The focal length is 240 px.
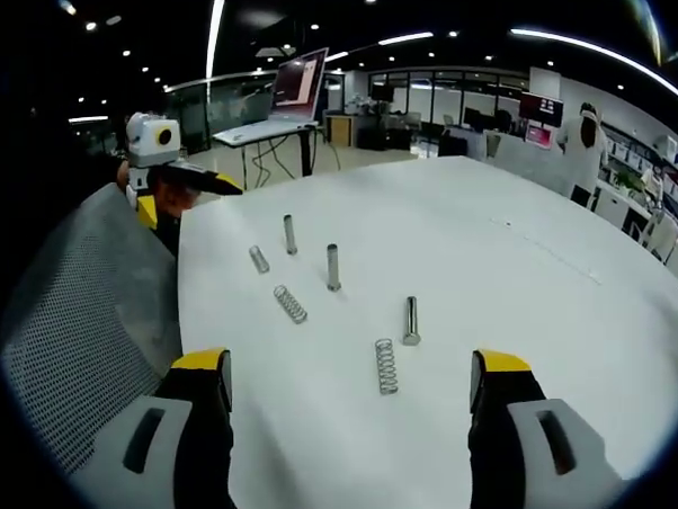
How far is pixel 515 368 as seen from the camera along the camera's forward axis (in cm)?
7.4

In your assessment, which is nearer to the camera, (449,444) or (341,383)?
(449,444)

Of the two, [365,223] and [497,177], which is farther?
[497,177]

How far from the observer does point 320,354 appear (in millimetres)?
212

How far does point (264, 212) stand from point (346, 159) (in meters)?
3.371

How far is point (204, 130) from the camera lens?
4.305m

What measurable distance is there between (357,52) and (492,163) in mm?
5558

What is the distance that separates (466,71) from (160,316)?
576.1cm

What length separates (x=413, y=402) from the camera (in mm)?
165

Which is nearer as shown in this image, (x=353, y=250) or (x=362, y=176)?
(x=353, y=250)

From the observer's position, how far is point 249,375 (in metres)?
0.190

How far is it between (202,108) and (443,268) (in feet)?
19.822

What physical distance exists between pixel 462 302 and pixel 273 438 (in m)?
0.248

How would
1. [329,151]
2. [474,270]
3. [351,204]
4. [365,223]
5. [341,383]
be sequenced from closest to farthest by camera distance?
[341,383]
[474,270]
[365,223]
[351,204]
[329,151]

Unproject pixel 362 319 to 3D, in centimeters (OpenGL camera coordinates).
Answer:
(2.4, -6.9, -24.7)

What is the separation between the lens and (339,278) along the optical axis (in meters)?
0.304

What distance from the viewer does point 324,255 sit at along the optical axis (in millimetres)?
348

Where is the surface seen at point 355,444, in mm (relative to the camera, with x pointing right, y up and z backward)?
(12, -144, -139)

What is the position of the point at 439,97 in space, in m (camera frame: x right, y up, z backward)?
(2.194, 3.437, -4.063)

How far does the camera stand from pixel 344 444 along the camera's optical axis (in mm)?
139

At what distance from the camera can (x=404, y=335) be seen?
226 millimetres

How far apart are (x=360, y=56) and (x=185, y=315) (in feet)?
21.269

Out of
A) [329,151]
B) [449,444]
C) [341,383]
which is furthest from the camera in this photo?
[329,151]
